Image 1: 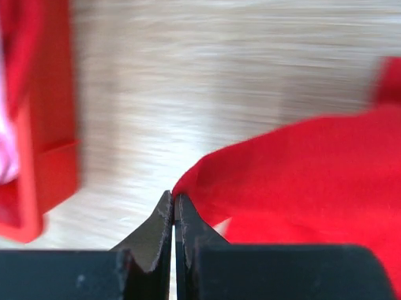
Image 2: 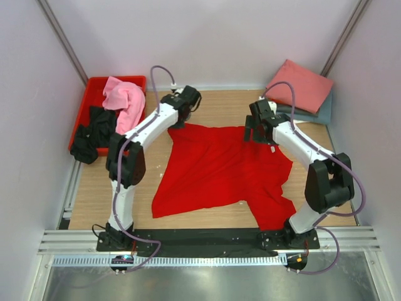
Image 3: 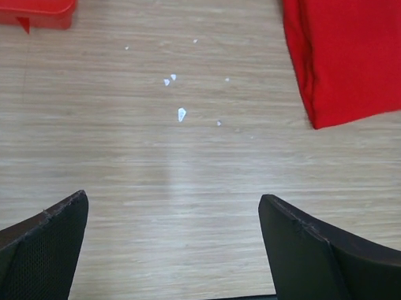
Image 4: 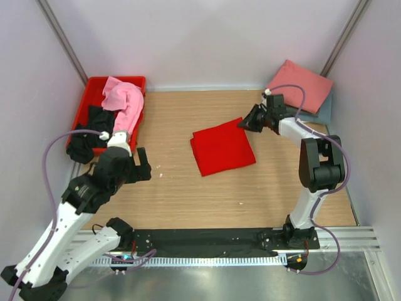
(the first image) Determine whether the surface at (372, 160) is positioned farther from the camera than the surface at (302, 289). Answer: Yes
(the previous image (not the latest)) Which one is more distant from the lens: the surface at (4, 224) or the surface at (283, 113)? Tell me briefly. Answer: I'd go with the surface at (283, 113).
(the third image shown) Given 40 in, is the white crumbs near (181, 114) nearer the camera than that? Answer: Yes
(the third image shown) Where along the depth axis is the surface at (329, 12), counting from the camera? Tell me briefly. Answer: It's roughly 15.2 in from the lens.
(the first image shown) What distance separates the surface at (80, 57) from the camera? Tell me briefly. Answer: It's about 10.8 in away.
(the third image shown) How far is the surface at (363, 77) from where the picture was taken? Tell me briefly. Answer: The depth is 16.0 in.
